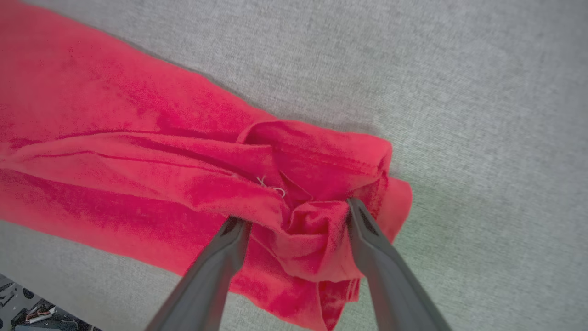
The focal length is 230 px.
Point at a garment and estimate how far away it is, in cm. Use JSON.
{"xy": [141, 155], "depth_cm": 11.7}
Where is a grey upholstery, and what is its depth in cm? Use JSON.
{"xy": [452, 76], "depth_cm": 12.0}
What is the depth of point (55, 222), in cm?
12.8
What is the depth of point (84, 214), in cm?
12.7
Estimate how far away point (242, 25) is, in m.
0.124
